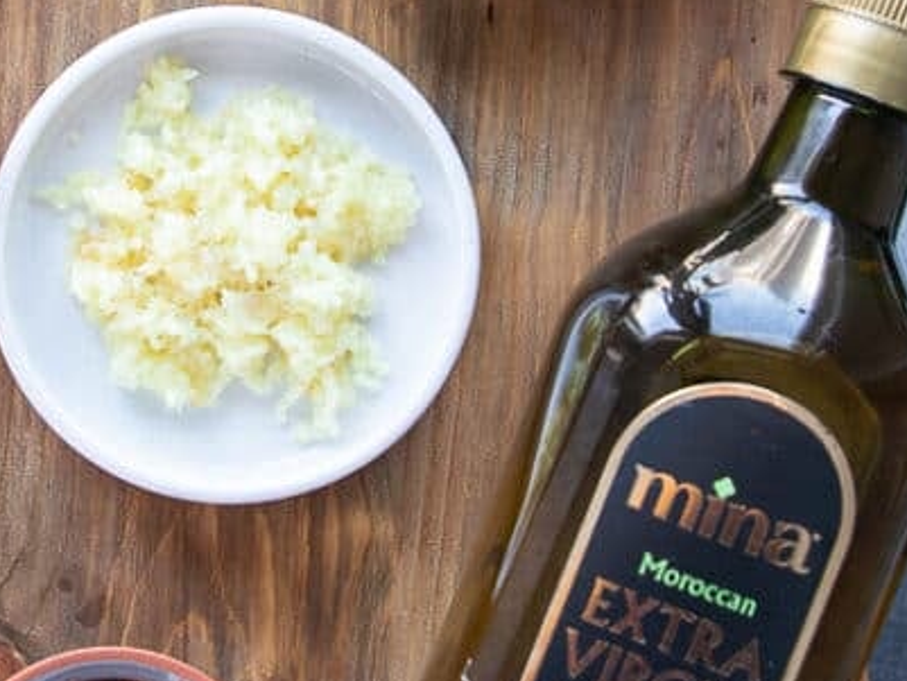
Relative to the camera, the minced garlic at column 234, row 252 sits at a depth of sixty-three centimetres.
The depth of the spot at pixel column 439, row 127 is sixty-four centimetres.
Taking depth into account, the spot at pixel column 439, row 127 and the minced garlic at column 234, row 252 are six centimetres apart.
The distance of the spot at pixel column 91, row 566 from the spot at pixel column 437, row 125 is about thirteen centimetres.
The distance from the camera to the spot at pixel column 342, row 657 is sixty-six centimetres.
